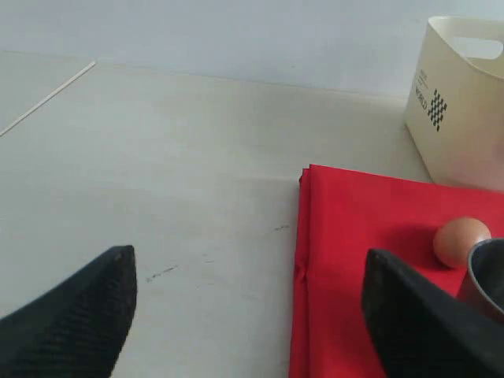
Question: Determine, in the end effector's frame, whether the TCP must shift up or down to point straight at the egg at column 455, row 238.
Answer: In the gripper's frame, the vertical direction toward the egg at column 455, row 238 is down.

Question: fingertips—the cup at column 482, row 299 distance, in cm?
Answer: 16.9 cm in a straight line.

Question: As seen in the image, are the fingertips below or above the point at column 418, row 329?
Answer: In the image, the fingertips are above the point at column 418, row 329.

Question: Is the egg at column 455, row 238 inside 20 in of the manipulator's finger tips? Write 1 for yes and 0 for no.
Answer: 1

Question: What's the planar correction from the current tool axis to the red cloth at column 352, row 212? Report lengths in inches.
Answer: Move the gripper 3.7 in to the right and 3.6 in down.

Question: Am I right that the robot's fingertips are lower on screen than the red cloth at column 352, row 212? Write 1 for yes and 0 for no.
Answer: 1.

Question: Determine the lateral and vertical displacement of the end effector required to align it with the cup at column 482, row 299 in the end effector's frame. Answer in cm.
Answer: The alignment correction needed for the cup at column 482, row 299 in the gripper's own frame is 12.9 cm to the right and 7.3 cm down.

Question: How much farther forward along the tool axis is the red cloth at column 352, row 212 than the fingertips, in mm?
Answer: Around 225 mm to go.

